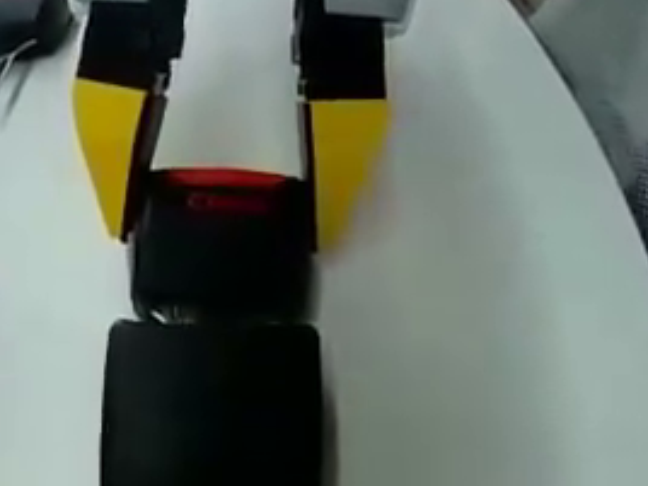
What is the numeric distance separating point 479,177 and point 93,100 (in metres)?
0.151

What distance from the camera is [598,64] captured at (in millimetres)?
264

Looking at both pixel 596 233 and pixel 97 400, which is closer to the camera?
pixel 97 400

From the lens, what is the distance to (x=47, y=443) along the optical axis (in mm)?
120

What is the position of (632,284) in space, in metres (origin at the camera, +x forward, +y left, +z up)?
(0.198, -0.139, -0.013)

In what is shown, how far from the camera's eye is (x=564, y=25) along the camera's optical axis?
10.72 inches

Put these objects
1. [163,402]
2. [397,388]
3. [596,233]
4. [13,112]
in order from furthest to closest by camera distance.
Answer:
[596,233]
[13,112]
[397,388]
[163,402]

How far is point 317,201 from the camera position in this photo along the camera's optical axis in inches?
5.89

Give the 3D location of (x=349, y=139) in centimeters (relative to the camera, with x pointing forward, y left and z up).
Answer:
(14.2, -0.8, 2.9)

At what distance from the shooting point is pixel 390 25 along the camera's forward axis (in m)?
0.135

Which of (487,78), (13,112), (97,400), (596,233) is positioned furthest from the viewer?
(487,78)

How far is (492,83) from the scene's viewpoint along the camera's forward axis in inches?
9.73

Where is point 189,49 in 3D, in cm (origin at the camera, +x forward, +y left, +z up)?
(21.9, 5.8, 9.1)

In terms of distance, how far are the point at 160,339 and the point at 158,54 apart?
0.259ft

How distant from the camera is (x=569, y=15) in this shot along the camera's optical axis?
268 mm

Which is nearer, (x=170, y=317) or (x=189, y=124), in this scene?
(x=170, y=317)

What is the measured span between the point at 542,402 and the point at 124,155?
156 mm

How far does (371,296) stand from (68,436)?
104 mm

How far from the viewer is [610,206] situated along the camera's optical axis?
219 mm

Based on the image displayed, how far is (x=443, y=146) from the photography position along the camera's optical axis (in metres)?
0.213

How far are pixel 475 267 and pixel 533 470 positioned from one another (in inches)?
2.90

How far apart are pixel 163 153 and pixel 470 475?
154mm

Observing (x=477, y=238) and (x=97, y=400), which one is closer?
(x=97, y=400)
